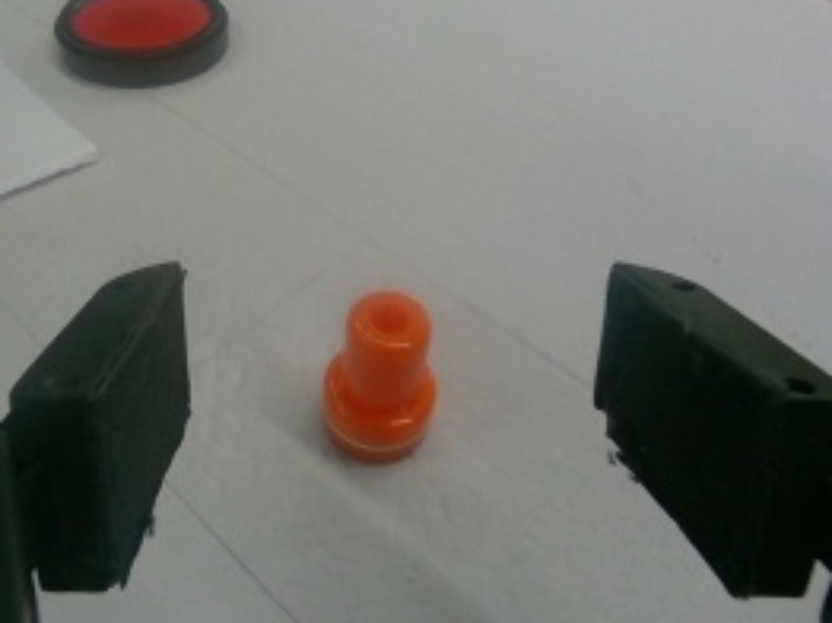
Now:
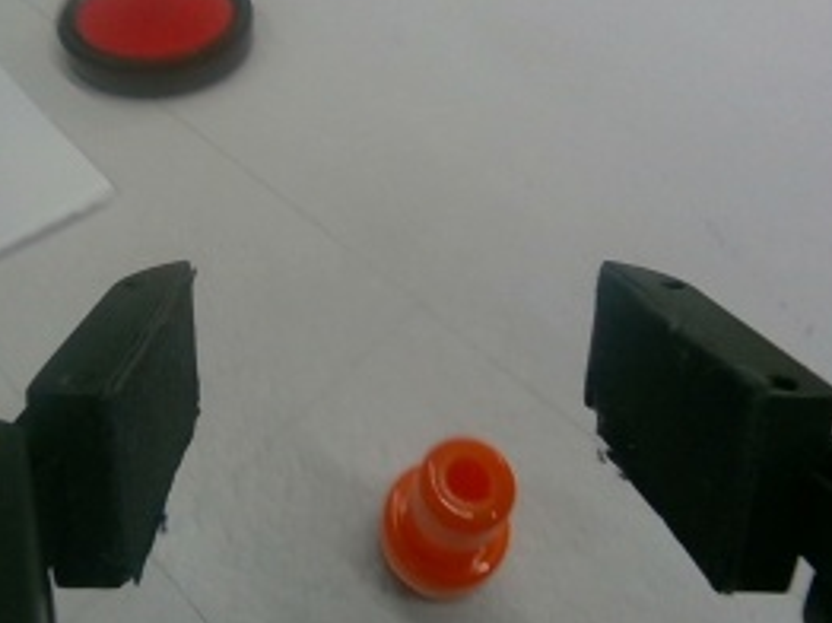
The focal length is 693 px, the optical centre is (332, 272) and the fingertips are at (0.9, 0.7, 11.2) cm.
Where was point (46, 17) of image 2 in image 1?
[44, 26]
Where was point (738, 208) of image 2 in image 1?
[657, 169]
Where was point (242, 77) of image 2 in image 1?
[219, 72]
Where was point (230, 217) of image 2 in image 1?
[204, 176]
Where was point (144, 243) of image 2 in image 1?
[126, 195]
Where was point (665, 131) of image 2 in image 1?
[594, 112]
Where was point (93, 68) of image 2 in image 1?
[85, 62]
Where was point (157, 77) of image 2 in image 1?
[142, 70]
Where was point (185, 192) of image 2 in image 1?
[164, 157]
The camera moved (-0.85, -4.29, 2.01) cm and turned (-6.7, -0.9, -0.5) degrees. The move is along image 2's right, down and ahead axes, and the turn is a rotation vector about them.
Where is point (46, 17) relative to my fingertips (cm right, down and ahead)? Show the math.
Match in image 1: (44, 26)
Lens distortion: small
Corrected for the turn = (44, 26) rotated by (6.7, 0.9, 0.5) degrees = (45, -70)
Shift in y = -70 − 17 = -87 px
Pixels from centre = -70 − 272 = -342 px
Depth = (focal length × move down − pixels from centre × move ahead) / shift = (693 × (-4.29) − (-342) × 2.01) / (-87) = (-2972.97 − (-687.42)) / (-87) = -2285.55 / (-87) = 26.3 cm
Right of the camera = (x − centre x) × depth / focal length = (46 − 332) × 26.3 / 693 = -10.9 cm
Down from the camera = (y − centre y) × depth / focal length = (17 − 272) × 26.3 / 693 = -9.7 cm
Offset = (right, down, depth) − fingertips = (-10.9, -9.7, 26.3) − (0.9, 0.7, 11.2) = (-11.8, -10.4, 15.1) cm
Between the fingers? no
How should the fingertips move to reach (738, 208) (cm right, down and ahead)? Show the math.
Match in image 1: (657, 169)
Lens distortion: small
Corrected for the turn = (657, 169) rotated by (6.7, 0.9, 0.5) degrees = (680, 86)
Shift in y = 86 − 208 = -122 px
Pixels from centre = 86 − 272 = -186 px
Depth = (focal length × move down − pixels from centre × move ahead) / shift = (693 × (-4.29) − (-186) × 2.01) / (-122) = (-2972.97 − (-373.86)) / (-122) = -2599.11 / (-122) = 21.3 cm
Right of the camera = (x − centre x) × depth / focal length = (738 − 332) × 21.3 / 693 = 12.5 cm
Down from the camera = (y − centre y) × depth / focal length = (208 − 272) × 21.3 / 693 = -2.0 cm
Offset = (right, down, depth) − fingertips = (12.5, -2.0, 21.3) − (0.9, 0.7, 11.2) = (11.6, -2.7, 10.1) cm
Between the fingers? no
